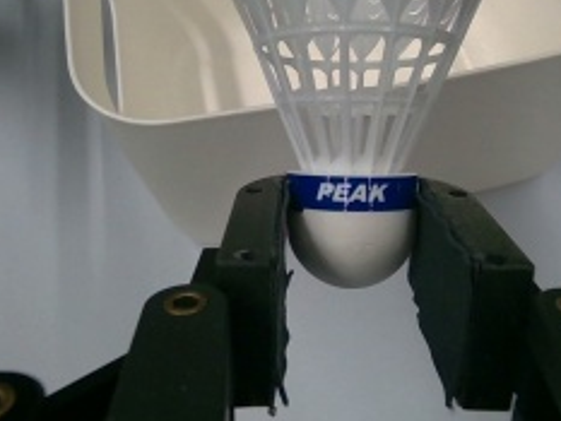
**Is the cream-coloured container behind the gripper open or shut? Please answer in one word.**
Open

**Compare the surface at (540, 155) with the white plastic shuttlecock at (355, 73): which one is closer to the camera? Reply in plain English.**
Of the two, the surface at (540, 155) and the white plastic shuttlecock at (355, 73), the one nearest the camera is the white plastic shuttlecock at (355, 73).

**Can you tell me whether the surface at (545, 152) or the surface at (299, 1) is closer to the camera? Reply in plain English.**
From the camera's viewpoint, the closer of the surface at (545, 152) and the surface at (299, 1) is the surface at (299, 1).

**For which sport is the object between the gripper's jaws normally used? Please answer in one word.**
Badminton

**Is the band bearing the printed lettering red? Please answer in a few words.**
No, it is blue.

